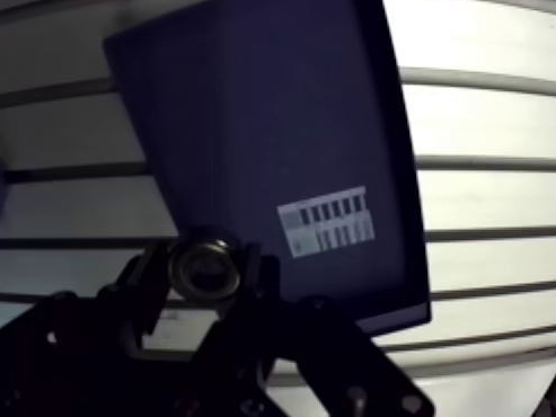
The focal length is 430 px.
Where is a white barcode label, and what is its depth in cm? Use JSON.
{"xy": [325, 220], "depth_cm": 24.6}
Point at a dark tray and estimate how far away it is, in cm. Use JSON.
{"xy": [257, 73], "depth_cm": 20.6}
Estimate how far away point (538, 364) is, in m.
0.32
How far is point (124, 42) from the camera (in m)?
0.19
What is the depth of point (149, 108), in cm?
21.1
